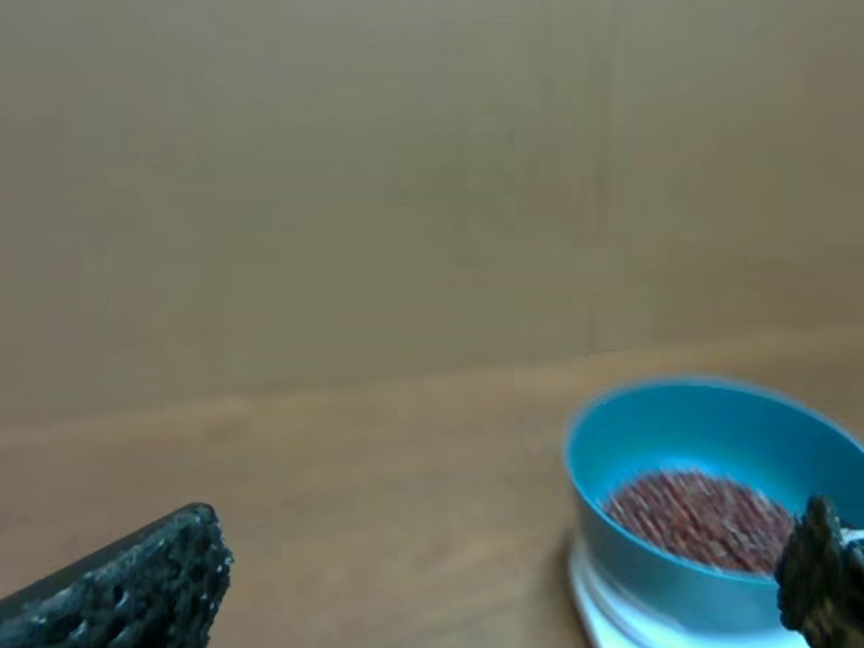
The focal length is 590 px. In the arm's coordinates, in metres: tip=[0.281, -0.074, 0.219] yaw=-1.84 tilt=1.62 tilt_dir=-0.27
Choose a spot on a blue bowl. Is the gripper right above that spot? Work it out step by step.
Blue bowl: pixel (726, 428)
Spot straight below the gripper: below the picture
Offset right in the picture ≈ 0.143 m
Offset up in the picture ≈ 0.263 m
Picture right, in the arm's axes = (cos(yaw), sin(yaw)) = (cos(-1.84), sin(-1.84)) = (-0.266, -0.964)
Picture up, in the arm's axes = (-sin(yaw), cos(yaw)) = (0.964, -0.266)
Move = offset right × picture right + offset up × picture up = 0.143 × (-0.266, -0.964) + 0.263 × (0.964, -0.266) = (0.215, -0.208) m
Target = tip + move = (0.281, -0.074) + (0.215, -0.208) = (0.496, -0.282) m
Length of the move = √(0.215² + (-0.208)²) = 0.299 m
Lined up (within 0.02 m)? 0.299 ≥ 0.02, so no
